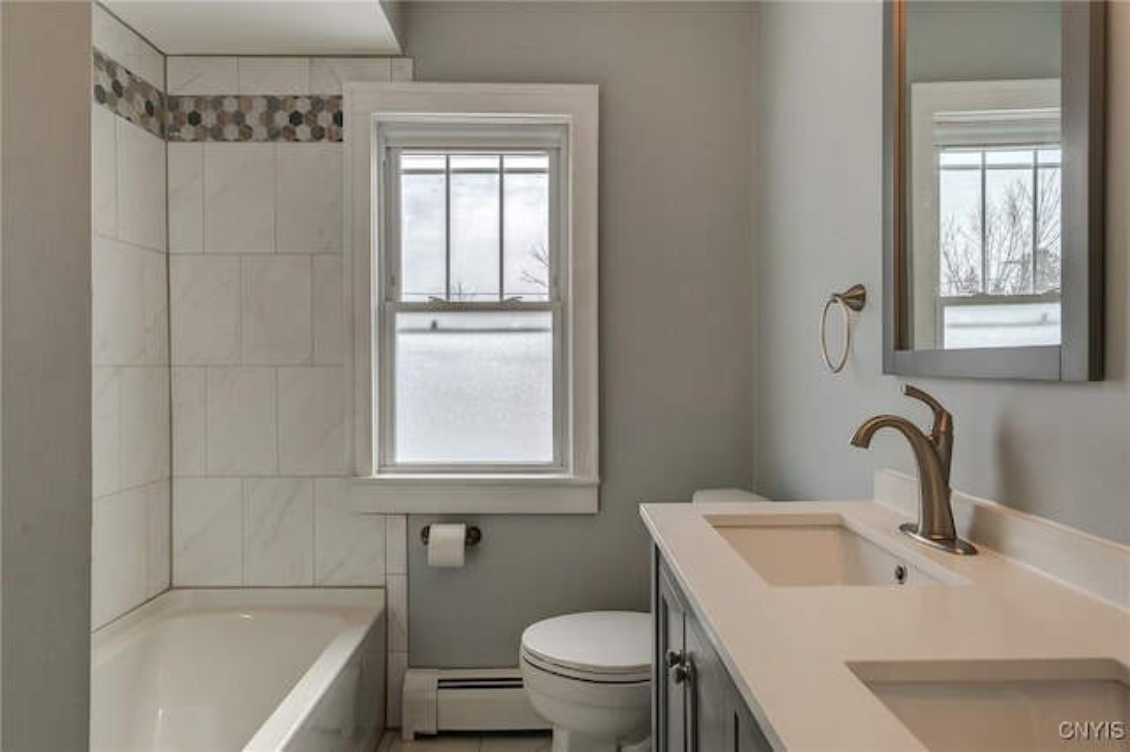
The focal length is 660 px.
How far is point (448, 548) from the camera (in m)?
2.141
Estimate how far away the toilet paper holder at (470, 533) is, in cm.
222.3
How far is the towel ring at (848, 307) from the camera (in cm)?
152.5
